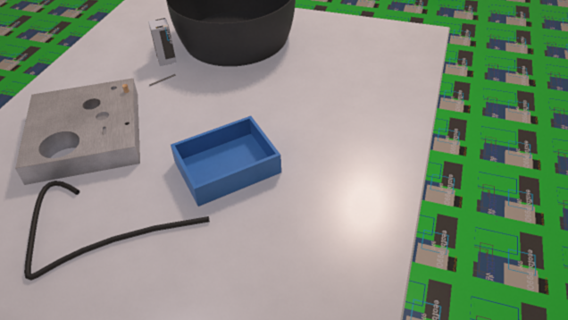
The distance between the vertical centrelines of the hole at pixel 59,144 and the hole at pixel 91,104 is 8.6 centimetres.
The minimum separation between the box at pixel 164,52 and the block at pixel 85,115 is 7.7 centimetres.
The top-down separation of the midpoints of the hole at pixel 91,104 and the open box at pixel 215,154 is 22.5 centimetres.
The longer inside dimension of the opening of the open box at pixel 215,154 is 10.7 centimetres.
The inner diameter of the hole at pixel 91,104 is 2.6 centimetres.
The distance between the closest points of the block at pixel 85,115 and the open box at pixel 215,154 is 4.6 centimetres.
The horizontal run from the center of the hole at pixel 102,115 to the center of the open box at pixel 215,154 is 19.3 centimetres.
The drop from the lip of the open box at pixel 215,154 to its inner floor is 2.8 centimetres.
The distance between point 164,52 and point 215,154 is 24.5 centimetres.
